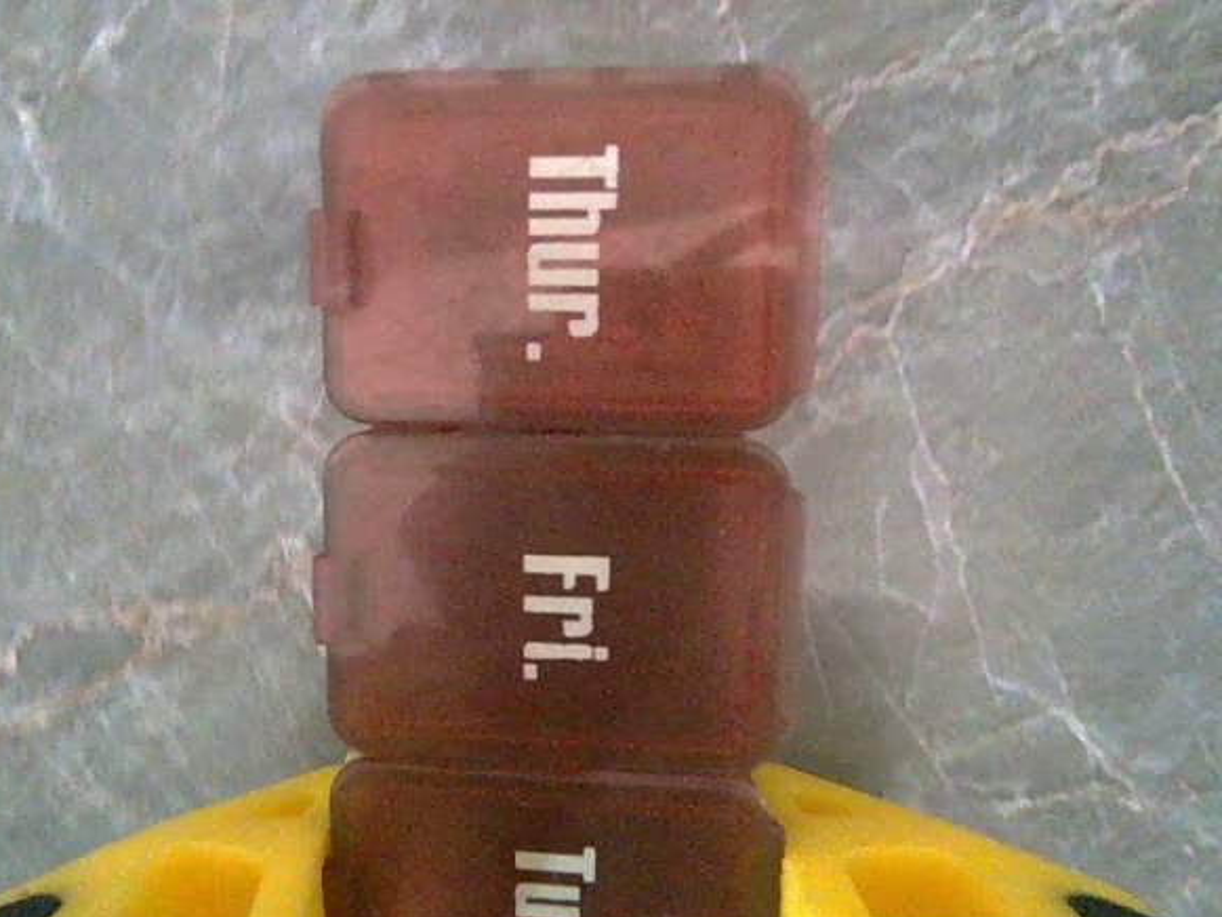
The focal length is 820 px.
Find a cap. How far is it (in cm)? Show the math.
Position in the image: (556, 251)
Edges: (565, 70), (565, 430)
Size in pixels = 430 - 70 = 360 px
Physical size: about 2.8 cm
Depth = focal length * physical size / size in pixels = 820 * 2.8 / 360 = 6.4 cm
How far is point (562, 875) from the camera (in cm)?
6.9
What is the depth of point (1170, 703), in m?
0.089
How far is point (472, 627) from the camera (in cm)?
6.8
